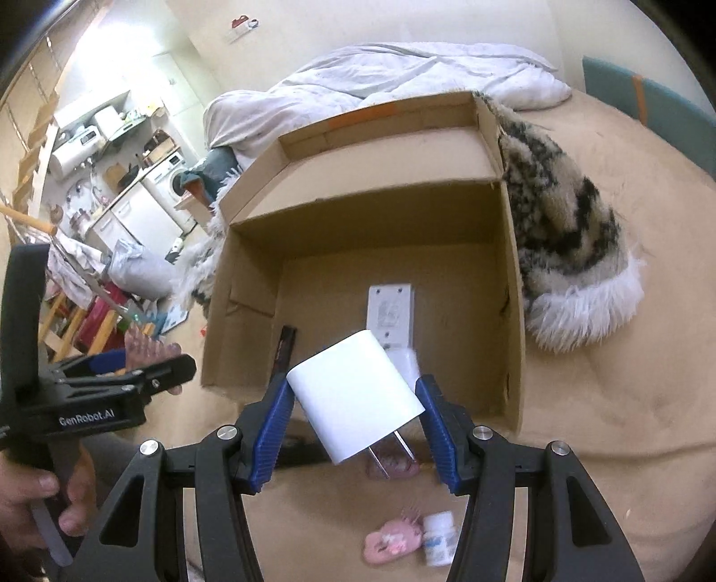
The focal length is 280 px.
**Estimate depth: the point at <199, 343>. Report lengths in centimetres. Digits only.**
119.9

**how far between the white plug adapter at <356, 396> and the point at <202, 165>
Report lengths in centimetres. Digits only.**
63.3

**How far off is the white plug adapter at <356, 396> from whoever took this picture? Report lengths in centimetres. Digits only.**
9.6

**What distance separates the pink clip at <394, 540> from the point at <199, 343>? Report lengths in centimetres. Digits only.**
130.9

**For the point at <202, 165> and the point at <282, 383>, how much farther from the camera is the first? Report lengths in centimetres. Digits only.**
38.6

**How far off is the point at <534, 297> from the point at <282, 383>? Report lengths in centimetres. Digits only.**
23.8

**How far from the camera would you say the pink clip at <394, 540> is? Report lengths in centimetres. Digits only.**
16.4

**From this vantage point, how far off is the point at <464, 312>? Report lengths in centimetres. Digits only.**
25.6

